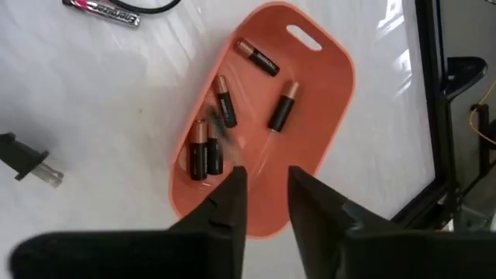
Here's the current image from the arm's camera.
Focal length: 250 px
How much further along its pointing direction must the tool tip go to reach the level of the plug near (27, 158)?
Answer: That'd be 4.3 centimeters.
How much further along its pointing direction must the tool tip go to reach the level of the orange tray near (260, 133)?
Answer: That'd be 12.5 centimeters.
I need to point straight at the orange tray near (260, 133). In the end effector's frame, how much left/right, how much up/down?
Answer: Move the gripper 0.1 centimeters to the right and 2.1 centimeters down.
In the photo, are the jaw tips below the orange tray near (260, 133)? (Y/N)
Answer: Y.
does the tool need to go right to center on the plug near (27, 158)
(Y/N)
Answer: N
